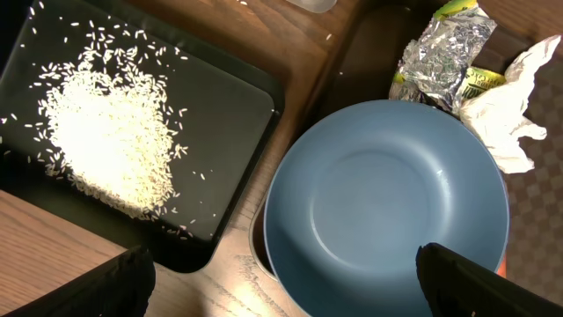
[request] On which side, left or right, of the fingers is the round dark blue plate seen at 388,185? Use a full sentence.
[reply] Relative to the end effector, the round dark blue plate seen at 388,185 falls on the right.
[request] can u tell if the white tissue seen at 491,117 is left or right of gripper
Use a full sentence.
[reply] Aligning the TCP with the white tissue seen at 491,117 requires a shift to the right.
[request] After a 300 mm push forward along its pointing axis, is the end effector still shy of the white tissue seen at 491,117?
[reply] no
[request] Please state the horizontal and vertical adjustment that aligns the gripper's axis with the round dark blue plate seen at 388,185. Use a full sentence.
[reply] To line the gripper up with the round dark blue plate seen at 388,185 in its own frame, it should move 102 mm to the right and 72 mm down.
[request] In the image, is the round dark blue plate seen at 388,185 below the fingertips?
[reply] No.
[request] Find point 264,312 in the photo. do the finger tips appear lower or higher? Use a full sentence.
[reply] In the photo, the finger tips appear higher than point 264,312.
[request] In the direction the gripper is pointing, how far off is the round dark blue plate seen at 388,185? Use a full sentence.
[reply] Projected onto the approach axis, the distance from the fingertips to the round dark blue plate seen at 388,185 comes to 167 mm.
